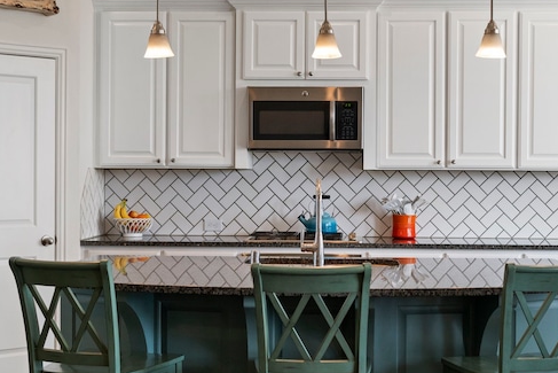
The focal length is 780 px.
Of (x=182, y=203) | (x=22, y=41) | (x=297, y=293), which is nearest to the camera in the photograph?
(x=297, y=293)

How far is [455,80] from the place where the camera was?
201 inches

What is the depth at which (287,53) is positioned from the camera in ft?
16.9

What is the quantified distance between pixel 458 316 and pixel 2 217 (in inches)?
115

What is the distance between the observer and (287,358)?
3024 millimetres

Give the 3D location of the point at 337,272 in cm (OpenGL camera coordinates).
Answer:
(19, -27, -249)

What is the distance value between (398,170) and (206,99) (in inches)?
54.7

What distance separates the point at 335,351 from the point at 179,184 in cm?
287

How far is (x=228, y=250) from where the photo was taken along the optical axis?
5023 millimetres

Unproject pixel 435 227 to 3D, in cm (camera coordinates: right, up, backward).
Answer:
(111, -29, -549)

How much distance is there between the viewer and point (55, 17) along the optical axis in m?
4.91

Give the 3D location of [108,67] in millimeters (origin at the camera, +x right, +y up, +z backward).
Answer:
(-1139, 796, -5286)

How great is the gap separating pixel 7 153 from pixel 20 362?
126 centimetres

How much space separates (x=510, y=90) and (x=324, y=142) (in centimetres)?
127

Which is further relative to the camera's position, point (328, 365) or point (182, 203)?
point (182, 203)

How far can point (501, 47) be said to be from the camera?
11.3 ft

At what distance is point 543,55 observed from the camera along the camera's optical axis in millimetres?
5077

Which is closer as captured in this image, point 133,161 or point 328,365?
point 328,365

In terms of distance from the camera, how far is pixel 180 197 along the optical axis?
5629 mm

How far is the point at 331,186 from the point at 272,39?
44.0 inches

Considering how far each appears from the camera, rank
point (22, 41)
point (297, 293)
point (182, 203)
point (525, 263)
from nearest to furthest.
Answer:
point (297, 293) → point (525, 263) → point (22, 41) → point (182, 203)

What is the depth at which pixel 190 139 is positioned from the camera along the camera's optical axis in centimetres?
525
